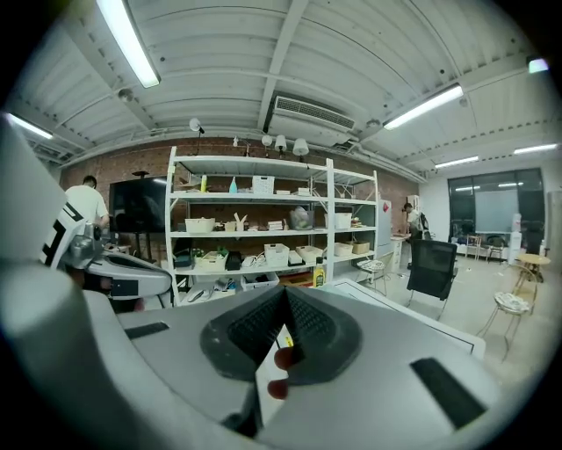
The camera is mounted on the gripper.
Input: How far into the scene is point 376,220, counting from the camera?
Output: 2011 millimeters
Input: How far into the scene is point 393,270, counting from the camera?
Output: 2370 millimeters
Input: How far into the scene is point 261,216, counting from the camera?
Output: 2117 millimeters
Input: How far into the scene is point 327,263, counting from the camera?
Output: 1729 millimeters
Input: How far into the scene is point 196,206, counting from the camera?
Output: 1815 millimeters
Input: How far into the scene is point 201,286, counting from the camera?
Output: 1671 millimeters
